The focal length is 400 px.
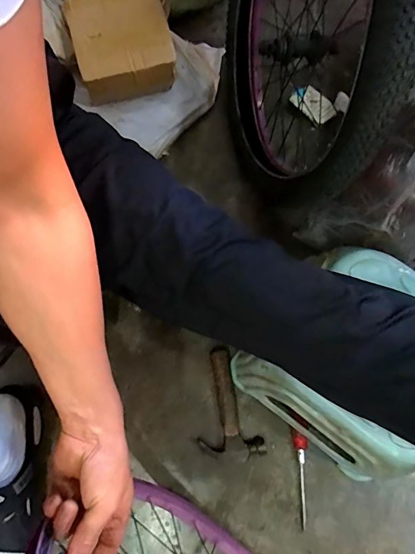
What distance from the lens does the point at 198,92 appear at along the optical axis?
2.589 ft

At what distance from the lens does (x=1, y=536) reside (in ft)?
1.94

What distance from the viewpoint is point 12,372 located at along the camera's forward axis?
721 mm

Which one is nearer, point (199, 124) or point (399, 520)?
point (399, 520)

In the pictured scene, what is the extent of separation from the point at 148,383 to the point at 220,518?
23.9 cm

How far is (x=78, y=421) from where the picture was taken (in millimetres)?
395

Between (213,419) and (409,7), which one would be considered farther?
(213,419)

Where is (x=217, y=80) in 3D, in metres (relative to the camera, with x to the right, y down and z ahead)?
(0.018, -0.419, 0.826)

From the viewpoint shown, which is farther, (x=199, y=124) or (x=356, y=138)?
(x=199, y=124)

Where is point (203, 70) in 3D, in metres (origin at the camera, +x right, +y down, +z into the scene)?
(-0.012, -0.428, 0.803)

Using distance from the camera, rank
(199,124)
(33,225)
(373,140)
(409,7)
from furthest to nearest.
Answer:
(199,124) > (373,140) > (409,7) > (33,225)

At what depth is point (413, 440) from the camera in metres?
0.46

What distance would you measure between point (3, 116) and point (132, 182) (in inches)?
6.11

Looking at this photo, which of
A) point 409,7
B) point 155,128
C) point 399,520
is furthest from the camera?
point 155,128

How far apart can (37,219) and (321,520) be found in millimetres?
636

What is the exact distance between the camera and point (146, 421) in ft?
2.28

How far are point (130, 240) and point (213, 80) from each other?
0.58 metres

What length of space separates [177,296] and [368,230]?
342 mm

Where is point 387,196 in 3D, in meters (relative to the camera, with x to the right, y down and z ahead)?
(0.225, -0.104, 0.512)

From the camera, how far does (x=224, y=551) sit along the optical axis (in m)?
0.62

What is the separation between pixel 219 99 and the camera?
2.724 ft

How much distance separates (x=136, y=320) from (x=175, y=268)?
36.8 centimetres

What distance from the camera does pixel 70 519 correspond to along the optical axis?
1.279 ft
